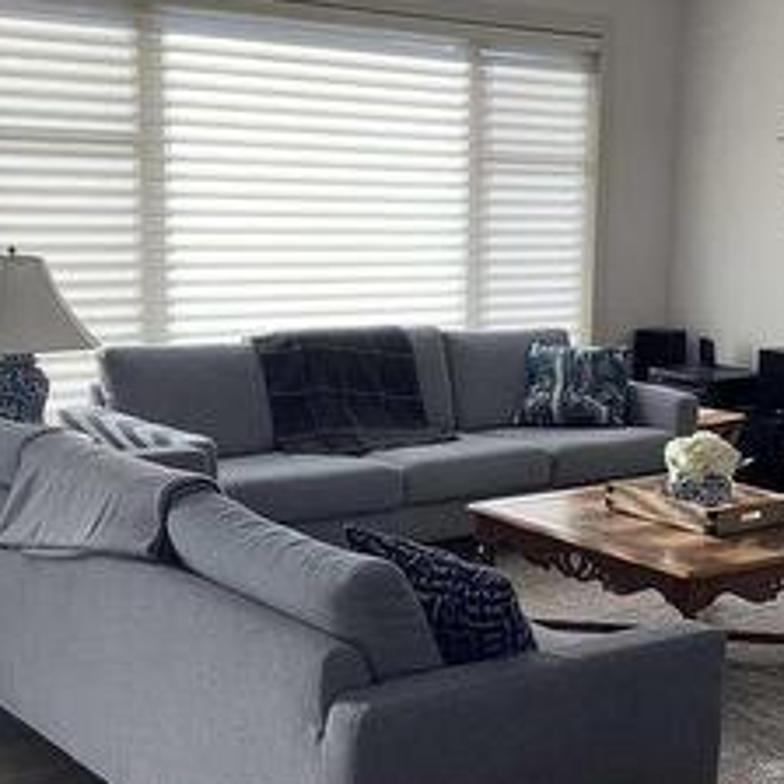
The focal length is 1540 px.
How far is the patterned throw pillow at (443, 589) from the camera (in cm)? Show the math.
Edges: (345, 527), (536, 645)
Physical span ≈ 43.2 cm
Apparent span = √((536 - 345)² + (645 - 527)²) = 225 px
Depth = focal length × physical span / apparent span = 1540 × 43.2 / 225 = 295.7 cm
